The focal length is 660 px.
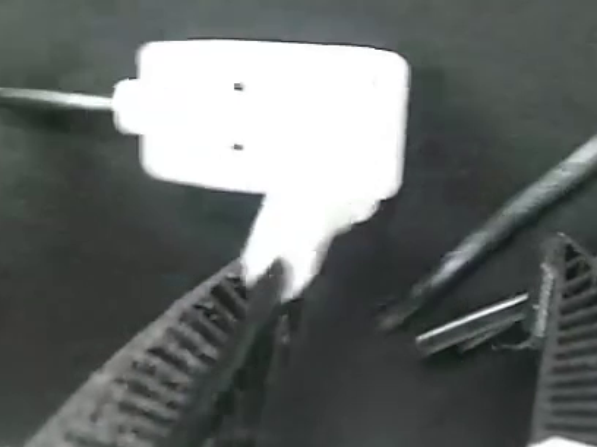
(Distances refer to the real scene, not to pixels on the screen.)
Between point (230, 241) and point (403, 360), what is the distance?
47 mm

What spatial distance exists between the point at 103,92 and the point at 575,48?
4.13 inches

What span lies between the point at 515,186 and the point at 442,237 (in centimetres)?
1.9

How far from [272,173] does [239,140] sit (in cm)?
1.0

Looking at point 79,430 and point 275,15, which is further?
point 275,15

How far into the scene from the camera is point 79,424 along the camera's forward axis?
0.285 feet

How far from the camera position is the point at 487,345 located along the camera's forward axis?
0.479ft

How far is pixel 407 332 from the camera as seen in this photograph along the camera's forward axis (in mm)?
149

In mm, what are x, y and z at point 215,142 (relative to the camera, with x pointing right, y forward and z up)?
(-17, 135, 16)

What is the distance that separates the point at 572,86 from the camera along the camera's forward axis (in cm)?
13.5

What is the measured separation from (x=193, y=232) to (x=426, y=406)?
0.065 metres

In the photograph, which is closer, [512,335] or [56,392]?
[512,335]

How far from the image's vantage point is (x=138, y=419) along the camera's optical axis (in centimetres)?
8.8

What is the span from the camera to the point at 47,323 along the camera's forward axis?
0.165 meters

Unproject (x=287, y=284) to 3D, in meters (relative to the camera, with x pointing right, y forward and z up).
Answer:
(-0.002, 0.119, -0.011)

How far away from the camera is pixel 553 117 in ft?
0.448

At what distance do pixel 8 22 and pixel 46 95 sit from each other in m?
0.019

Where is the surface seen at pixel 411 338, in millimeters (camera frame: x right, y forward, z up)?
(25, 149, -25)

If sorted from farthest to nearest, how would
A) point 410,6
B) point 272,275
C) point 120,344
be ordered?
point 120,344 > point 410,6 > point 272,275

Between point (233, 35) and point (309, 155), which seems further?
point (233, 35)

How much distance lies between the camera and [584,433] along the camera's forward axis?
0.082 m

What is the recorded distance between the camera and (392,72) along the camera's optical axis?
12.2 centimetres

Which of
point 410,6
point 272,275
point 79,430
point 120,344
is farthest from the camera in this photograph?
point 120,344
